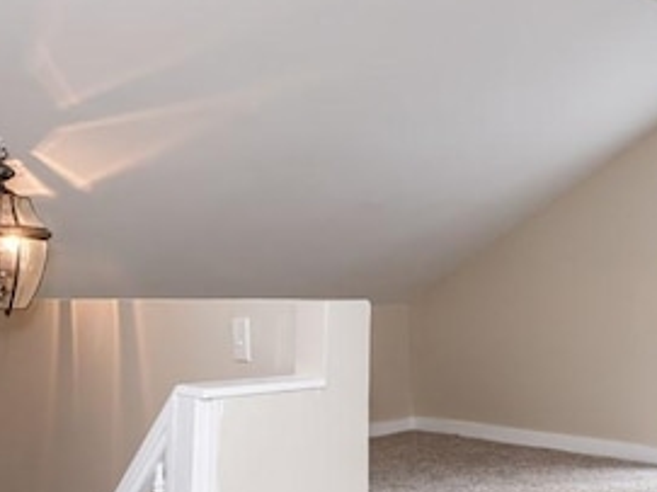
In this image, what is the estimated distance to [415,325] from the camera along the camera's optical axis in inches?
277

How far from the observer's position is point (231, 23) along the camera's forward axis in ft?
11.5

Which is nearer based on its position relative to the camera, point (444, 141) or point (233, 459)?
point (233, 459)

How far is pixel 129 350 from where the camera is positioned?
3581 mm

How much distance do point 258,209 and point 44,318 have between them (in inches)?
44.8

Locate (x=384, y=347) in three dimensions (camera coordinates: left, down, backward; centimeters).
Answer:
(-42, 76, -692)

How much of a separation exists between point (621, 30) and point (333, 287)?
2580 mm

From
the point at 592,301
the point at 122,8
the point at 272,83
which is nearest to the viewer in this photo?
the point at 122,8

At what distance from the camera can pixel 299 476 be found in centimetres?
263

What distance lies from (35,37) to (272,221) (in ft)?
6.44

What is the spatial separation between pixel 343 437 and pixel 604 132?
3.30 meters

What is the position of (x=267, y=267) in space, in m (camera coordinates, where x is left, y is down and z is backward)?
(0.34, 0.13, -5.52)

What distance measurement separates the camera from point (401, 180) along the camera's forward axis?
5.08 metres

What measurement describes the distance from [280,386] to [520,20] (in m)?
2.24

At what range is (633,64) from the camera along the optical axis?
471cm

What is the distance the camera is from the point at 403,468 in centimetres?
560

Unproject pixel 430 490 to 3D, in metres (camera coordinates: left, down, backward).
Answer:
(-0.55, 1.33, -4.98)

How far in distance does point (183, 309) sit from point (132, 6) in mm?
1026

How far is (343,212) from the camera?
5.16 metres

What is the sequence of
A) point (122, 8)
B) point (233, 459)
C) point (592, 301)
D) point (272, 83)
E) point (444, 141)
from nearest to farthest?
point (233, 459) < point (122, 8) < point (272, 83) < point (444, 141) < point (592, 301)

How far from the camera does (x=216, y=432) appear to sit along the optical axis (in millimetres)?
2446

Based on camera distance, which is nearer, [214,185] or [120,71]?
[120,71]

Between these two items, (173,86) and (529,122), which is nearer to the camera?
(173,86)
